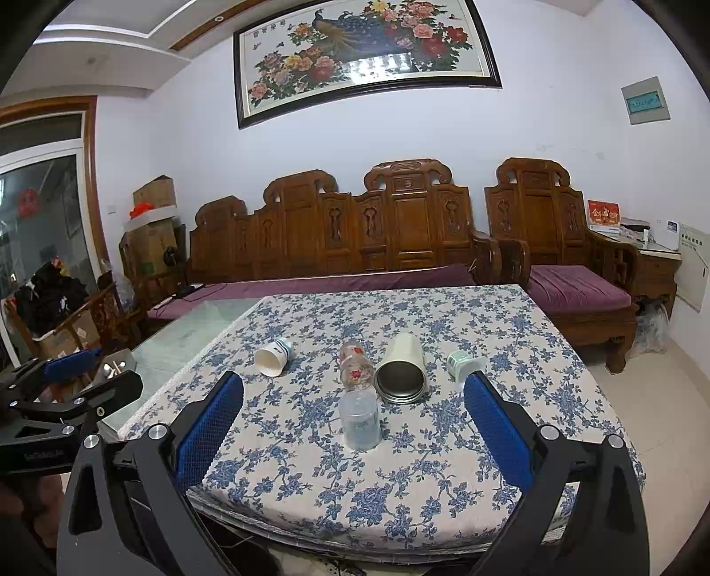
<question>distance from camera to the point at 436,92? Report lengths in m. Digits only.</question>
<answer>1.262</answer>
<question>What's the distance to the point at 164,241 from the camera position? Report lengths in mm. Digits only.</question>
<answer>1792</answer>
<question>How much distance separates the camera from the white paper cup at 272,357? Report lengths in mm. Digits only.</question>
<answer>564</answer>
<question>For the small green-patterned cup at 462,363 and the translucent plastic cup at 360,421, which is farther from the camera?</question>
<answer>small green-patterned cup</answer>
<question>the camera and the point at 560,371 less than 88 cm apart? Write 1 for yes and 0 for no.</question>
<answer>1</answer>
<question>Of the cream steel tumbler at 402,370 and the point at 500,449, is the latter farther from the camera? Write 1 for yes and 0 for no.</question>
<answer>0</answer>
